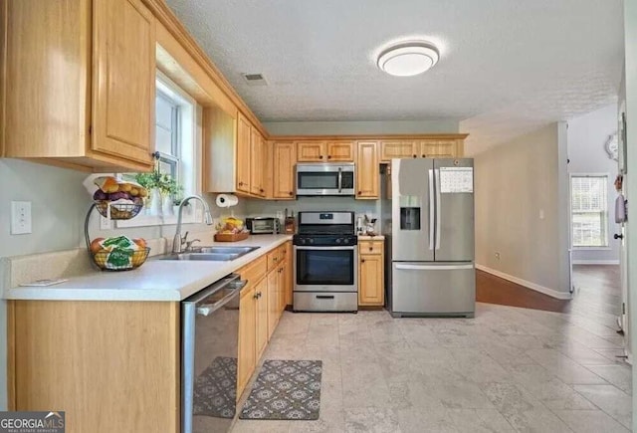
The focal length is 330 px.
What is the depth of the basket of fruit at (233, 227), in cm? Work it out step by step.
Edge pixels: (214, 234), (249, 234)
Real span ≈ 34.6 cm
Span in the image = 249 - 214 = 35 px
Distance = focal length · real span / span in the image = 330 · 34.6 / 35 = 326.2 cm
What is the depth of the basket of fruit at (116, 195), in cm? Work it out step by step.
Edge pixels: (92, 195), (147, 195)
Real span ≈ 26.8 cm
Span in the image = 147 - 92 = 55 px
Distance = focal length · real span / span in the image = 330 · 26.8 / 55 = 160.8 cm
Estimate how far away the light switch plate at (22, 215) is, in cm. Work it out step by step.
Edge pixels: (21, 201), (21, 234)
Real span ≈ 13.0 cm
Span in the image = 234 - 201 = 33 px
Distance = focal length · real span / span in the image = 330 · 13.0 / 33 = 130.0 cm
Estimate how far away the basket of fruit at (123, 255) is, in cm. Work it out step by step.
Edge pixels: (89, 253), (150, 249)
Real span ≈ 28.2 cm
Span in the image = √((150 - 89)² + (253 - 249)²) = 61 px
Distance = focal length · real span / span in the image = 330 · 28.2 / 61 = 152.6 cm
